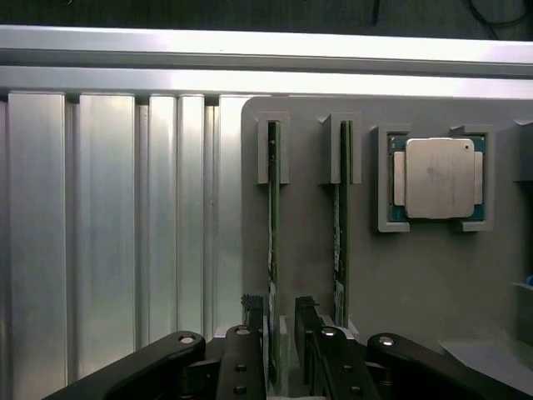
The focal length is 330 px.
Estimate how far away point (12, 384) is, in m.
0.19
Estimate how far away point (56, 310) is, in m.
0.19
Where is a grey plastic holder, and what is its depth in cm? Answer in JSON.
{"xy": [265, 117], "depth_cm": 16.4}
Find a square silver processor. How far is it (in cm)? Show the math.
Position in the image: (439, 162)
Endpoints: (440, 138), (440, 218)
Size in pixels = 218 - 138 = 80 px
Physical size: about 4.3 cm
Distance = focal length * physical size / size in pixels = 330 * 4.3 / 80 = 17.7 cm
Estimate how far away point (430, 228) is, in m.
0.19
